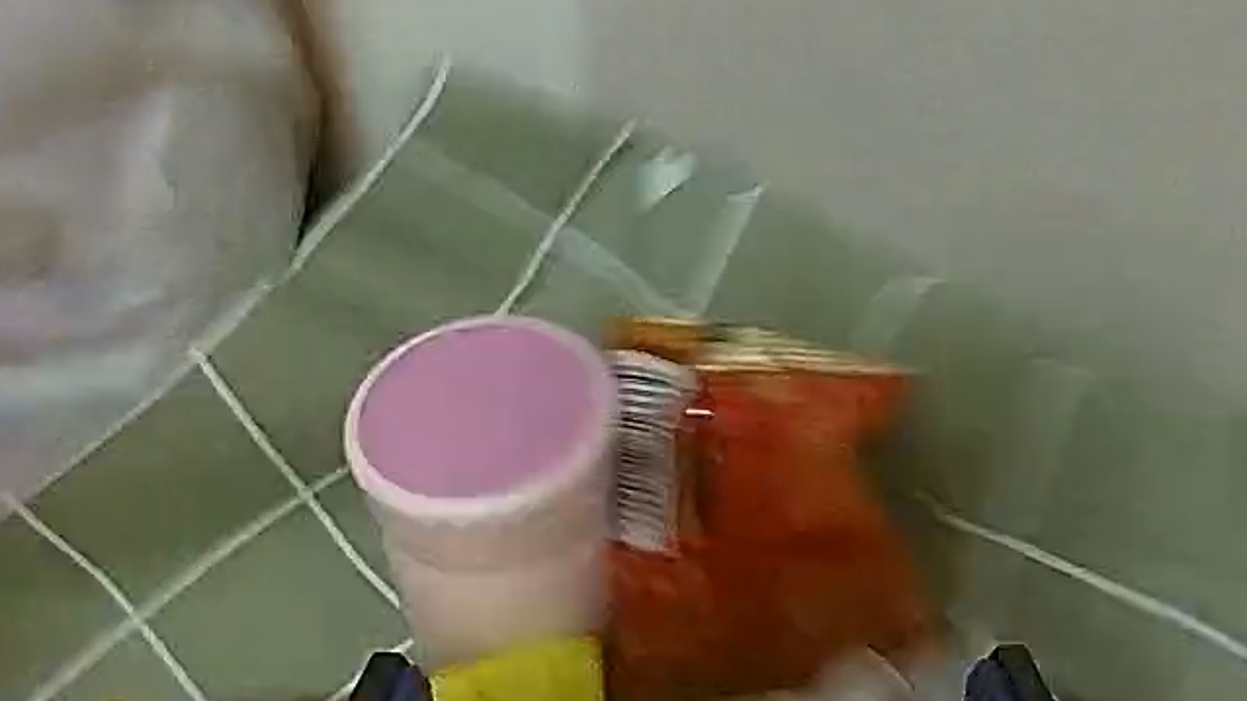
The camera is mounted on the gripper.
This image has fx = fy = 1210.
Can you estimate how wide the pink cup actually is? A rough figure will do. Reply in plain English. The pink cup is approximately 4 cm in width.
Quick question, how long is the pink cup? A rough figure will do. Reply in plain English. The longest visible dimension of the pink cup is 6 cm.
